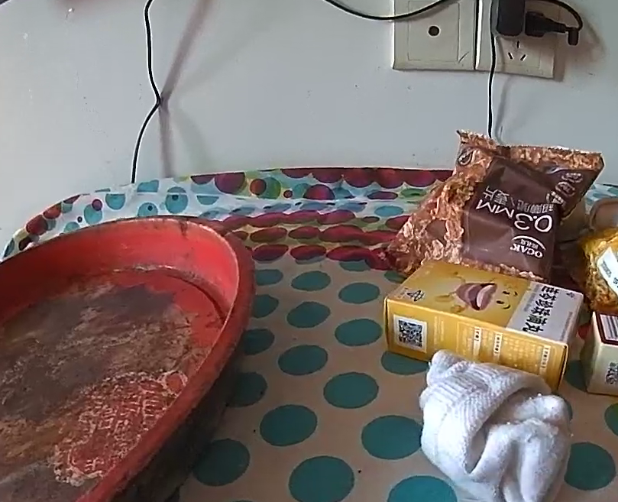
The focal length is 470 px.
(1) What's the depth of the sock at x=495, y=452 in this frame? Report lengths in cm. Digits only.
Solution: 12.6
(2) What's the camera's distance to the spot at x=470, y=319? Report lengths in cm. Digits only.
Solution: 19.2
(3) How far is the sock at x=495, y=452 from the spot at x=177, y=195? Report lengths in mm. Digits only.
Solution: 411
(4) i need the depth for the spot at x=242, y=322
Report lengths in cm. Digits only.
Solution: 19.4
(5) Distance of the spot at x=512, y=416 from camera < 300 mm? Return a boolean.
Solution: true
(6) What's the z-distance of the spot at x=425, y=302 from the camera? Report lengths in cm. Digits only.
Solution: 20.8
